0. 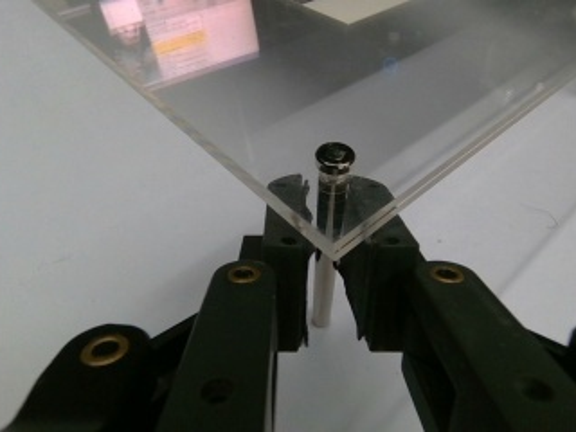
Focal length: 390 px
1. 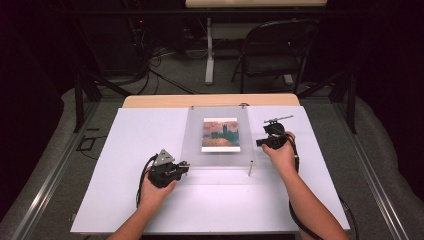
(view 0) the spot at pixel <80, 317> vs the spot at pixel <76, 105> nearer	the spot at pixel <80, 317>
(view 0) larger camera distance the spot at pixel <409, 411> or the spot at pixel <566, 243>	the spot at pixel <566, 243>
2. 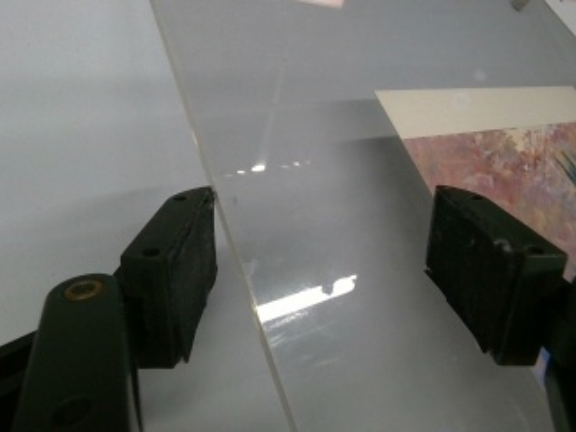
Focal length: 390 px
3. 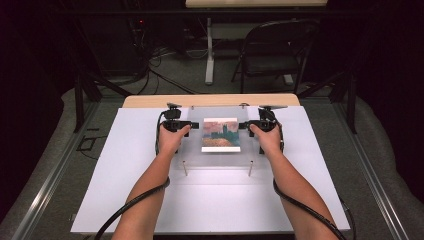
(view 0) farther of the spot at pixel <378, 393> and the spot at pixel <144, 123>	the spot at pixel <144, 123>
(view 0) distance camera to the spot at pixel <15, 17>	21 cm
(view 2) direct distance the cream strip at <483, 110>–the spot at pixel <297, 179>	8 cm
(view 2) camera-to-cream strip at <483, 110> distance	16 cm
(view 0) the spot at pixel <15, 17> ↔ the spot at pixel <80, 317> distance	18 cm
